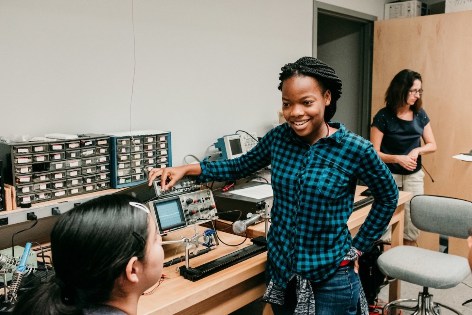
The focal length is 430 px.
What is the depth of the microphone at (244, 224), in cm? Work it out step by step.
Opposite edges: (236, 234), (262, 212)
True size parallel to the image plane ≈ 12.3 cm
Apparent size = √((262 - 236)² + (234 - 212)²) = 34 px
Distance = focal length × true size / apparent size = 430 × 12.3 / 34 = 155.6 cm
